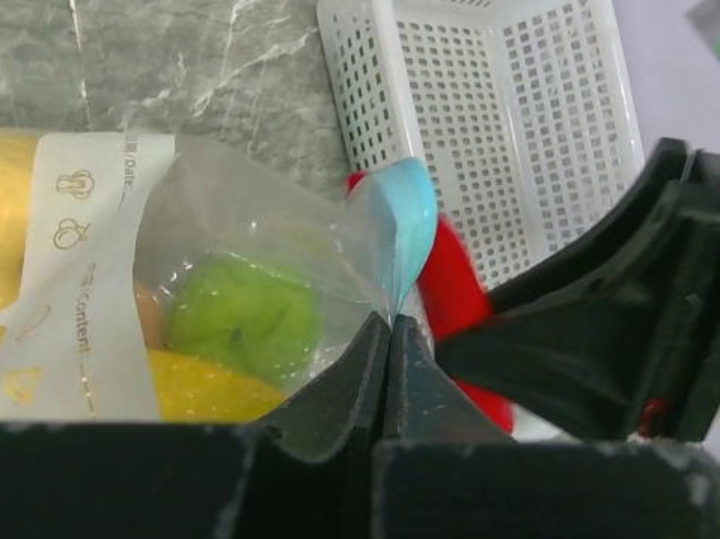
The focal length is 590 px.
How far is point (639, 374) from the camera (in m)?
0.198
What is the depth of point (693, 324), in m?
0.183
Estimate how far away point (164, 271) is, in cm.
24.0
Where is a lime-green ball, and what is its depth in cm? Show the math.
Pixel: (243, 313)
Edge pixels: (178, 292), (317, 342)
Apparent size = sqrt((317 - 178)**2 + (342 - 292)**2) = 148 px
Actual size ~ 6.0 cm
Distance from the camera = focal length * actual size / apparent size = 590 * 6.0 / 148 = 23.9 cm
